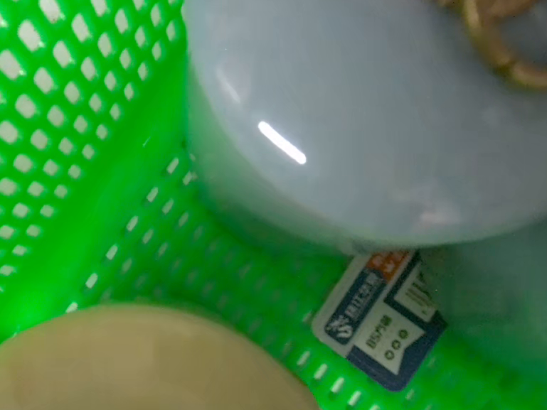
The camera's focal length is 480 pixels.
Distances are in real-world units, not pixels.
Distance, the point at (17, 319) to the point at (70, 132)? Around 6.4 centimetres, point to point.
Along the viewing direction, how far away is the point at (130, 278)? Close to 15.7 centimetres.
So how far away from us is the point at (70, 132) in this picture? Somewhere near 12.7 centimetres.
